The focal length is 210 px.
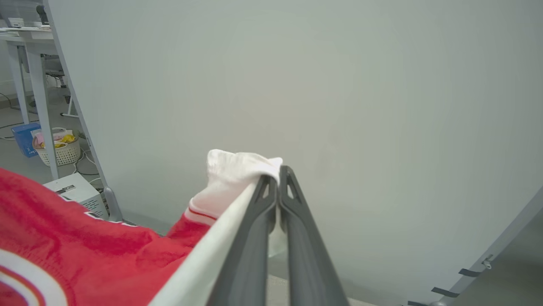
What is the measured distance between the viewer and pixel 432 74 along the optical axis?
1.094ft

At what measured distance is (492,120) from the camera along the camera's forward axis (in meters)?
0.332

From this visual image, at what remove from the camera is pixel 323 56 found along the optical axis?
1.219ft

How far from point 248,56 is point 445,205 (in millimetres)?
504

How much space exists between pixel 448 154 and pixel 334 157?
204 millimetres

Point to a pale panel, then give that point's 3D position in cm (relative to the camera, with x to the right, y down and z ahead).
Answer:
[360,85], at (16.4, -12.0, 37.4)

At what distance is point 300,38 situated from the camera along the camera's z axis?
1.214 feet

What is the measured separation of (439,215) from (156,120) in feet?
2.367

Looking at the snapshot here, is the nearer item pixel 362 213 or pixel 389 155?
pixel 389 155

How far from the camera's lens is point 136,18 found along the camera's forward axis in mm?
446

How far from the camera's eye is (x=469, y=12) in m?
0.285

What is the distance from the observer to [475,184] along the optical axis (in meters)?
0.382

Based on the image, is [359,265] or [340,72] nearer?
[340,72]

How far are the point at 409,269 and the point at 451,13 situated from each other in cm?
55.9

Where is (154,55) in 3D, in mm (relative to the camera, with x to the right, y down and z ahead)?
(-267, -222, 476)

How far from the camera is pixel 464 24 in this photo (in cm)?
29.3

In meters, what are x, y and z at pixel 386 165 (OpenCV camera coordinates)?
(0.238, 0.028, 0.422)

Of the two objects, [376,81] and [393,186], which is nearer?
[376,81]
